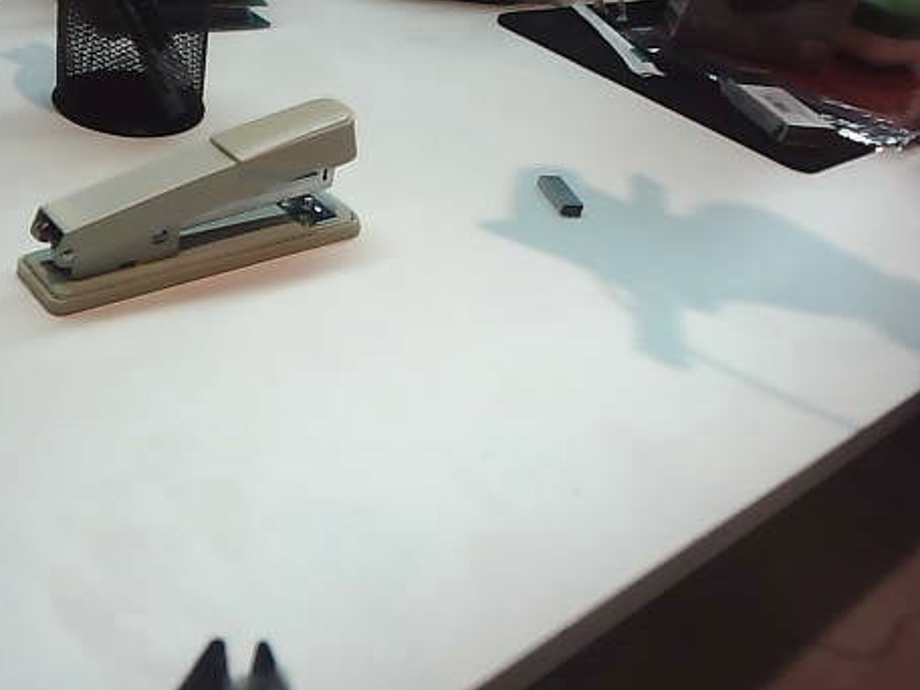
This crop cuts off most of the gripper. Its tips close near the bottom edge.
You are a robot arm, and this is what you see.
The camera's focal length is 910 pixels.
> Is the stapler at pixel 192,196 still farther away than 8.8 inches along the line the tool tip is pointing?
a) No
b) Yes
b
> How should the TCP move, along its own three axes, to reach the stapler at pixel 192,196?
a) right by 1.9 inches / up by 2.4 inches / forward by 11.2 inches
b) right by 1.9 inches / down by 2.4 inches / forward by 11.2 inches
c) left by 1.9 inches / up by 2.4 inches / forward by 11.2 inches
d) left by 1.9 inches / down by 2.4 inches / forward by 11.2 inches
d
